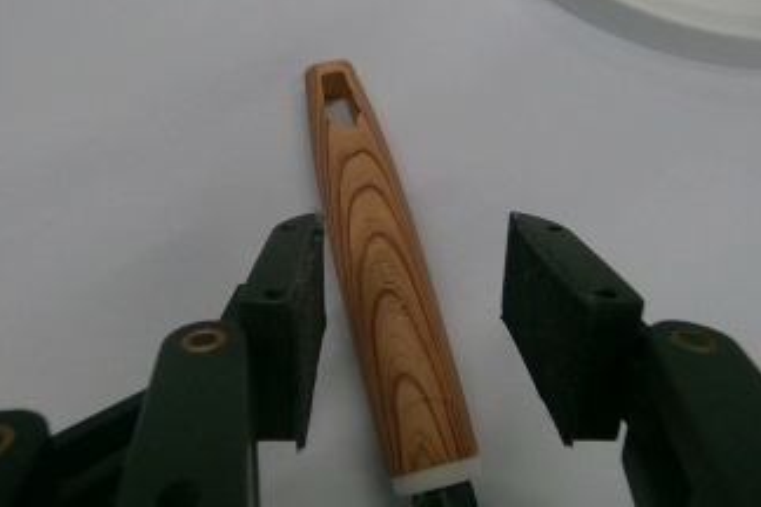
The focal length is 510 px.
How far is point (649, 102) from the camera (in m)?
0.165
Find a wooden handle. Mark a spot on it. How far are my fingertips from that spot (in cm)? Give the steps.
Where the fingertips would meet: at (405, 259), depth ≈ 11.4 cm
Wooden handle: at (381, 285), depth ≈ 12.0 cm
Ahead = object depth - fingertip depth = 12.0 - 11.4 = 0.6 cm
Right of the fingertips ≈ -0.5 cm
Down from the fingertips ≈ 0.6 cm
Total distance = sqrt(ahead^2 + right^2 + down^2) = sqrt(0.6^2 + (-0.5)^2 + 0.6^2) = 1.0 cm
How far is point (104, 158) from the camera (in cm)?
15.3
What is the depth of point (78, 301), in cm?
13.7
